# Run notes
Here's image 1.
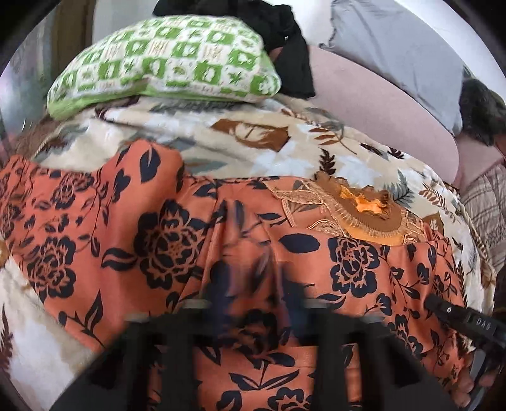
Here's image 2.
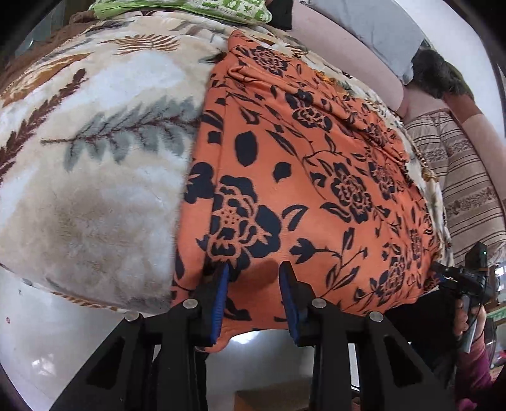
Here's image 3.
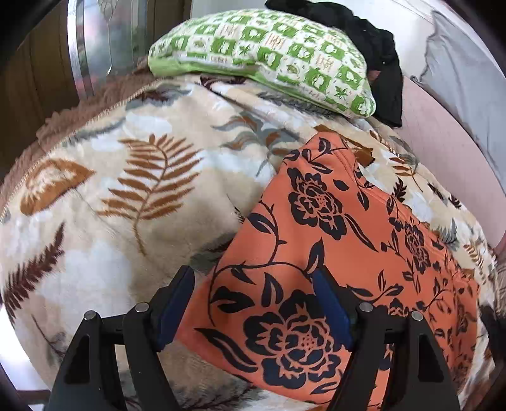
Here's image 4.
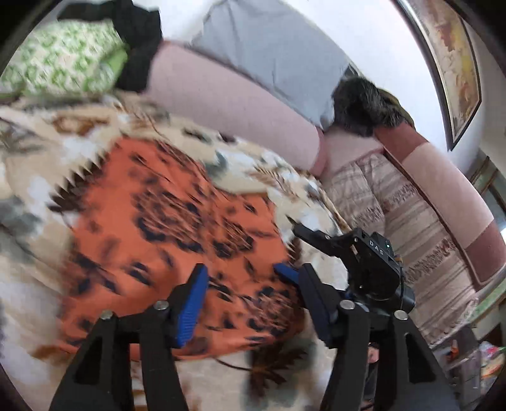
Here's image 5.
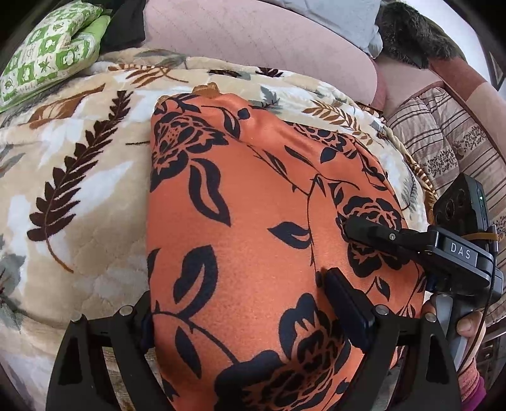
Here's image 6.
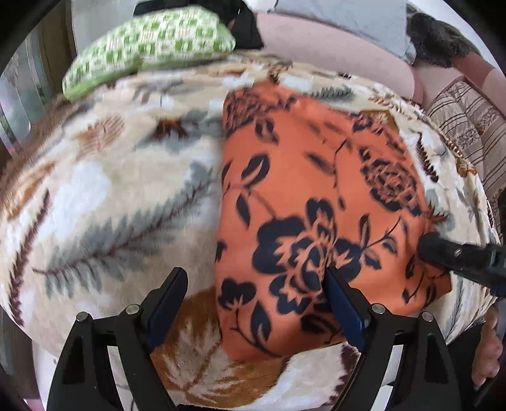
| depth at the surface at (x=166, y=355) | 10.6 centimetres |
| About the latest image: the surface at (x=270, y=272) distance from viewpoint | 8.9 centimetres |
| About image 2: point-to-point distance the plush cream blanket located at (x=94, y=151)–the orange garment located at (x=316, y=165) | 19.2 centimetres |
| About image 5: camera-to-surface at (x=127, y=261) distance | 11.4 centimetres |
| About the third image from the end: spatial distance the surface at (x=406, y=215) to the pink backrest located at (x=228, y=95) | 68.9 centimetres |
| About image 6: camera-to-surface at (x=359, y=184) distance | 14.0 centimetres |
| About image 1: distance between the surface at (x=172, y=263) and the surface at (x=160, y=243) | 1.8 centimetres |
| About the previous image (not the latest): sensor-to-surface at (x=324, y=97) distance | 36.3 centimetres |
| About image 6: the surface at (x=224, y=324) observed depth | 8.6 centimetres |
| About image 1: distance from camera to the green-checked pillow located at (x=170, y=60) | 21.6 centimetres |
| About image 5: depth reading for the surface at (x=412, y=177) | 37.2 centimetres |
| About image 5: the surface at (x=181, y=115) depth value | 13.1 centimetres |
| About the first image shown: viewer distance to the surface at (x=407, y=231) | 22.7 centimetres |
